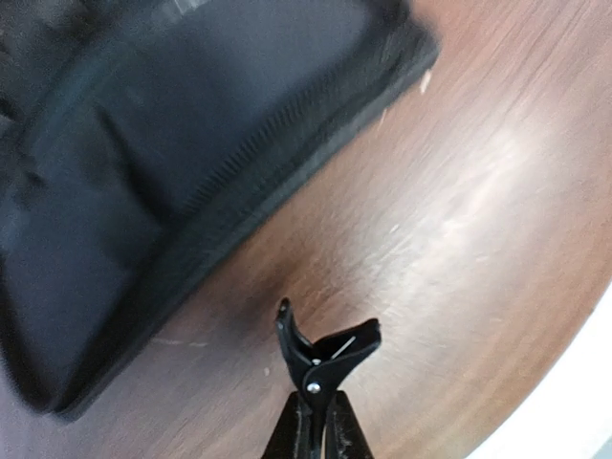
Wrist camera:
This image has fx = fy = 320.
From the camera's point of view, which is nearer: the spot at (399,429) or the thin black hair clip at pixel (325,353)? the thin black hair clip at pixel (325,353)
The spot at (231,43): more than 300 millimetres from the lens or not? no
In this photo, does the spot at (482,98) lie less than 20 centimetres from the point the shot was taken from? yes
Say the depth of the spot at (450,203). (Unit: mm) 125 millimetres
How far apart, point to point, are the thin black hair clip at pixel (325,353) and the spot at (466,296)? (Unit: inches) 3.2 inches
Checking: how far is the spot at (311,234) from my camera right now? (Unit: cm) 12.7 centimetres
